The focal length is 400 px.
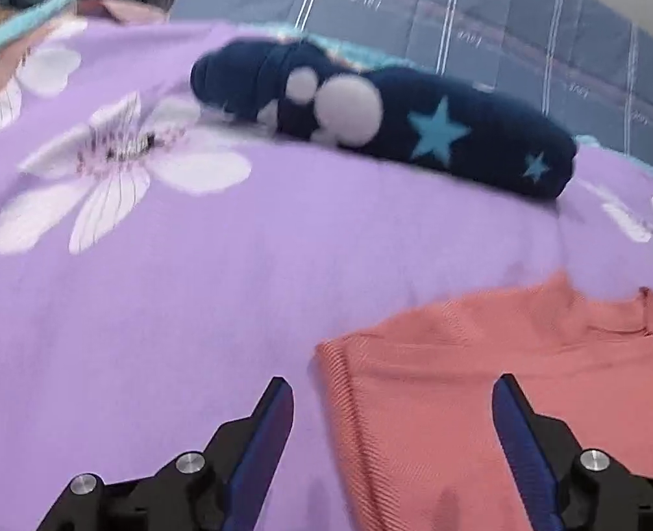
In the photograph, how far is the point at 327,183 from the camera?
0.282 m

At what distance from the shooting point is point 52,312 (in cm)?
17.4

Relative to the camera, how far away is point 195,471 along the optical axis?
0.238ft

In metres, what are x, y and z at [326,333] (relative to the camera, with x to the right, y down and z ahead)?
(0.000, 0.032, 0.189)

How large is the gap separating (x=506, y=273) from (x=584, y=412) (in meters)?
0.108

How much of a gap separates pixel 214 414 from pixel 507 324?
6.30 inches

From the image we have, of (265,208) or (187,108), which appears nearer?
(265,208)

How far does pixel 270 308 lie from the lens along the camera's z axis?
7.61 inches

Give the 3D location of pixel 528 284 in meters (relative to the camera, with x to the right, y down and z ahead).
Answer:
(0.133, 0.012, 0.241)

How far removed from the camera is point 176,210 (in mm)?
233

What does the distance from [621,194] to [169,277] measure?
666 mm

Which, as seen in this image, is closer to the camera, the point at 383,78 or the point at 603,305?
the point at 603,305

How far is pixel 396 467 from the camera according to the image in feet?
0.446

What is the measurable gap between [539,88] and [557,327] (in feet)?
2.823

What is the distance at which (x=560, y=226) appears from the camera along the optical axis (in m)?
0.309

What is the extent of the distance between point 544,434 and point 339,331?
0.124 metres

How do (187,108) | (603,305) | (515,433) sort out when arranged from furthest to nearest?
(187,108), (603,305), (515,433)

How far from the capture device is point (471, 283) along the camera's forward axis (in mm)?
234

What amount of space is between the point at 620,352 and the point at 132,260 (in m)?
0.310

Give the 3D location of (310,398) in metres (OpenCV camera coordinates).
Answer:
(-0.008, 0.055, 0.161)

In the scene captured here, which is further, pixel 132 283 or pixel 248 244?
pixel 248 244

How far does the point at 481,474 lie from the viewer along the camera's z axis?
13.8 cm

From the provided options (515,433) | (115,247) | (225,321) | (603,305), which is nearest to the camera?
(515,433)
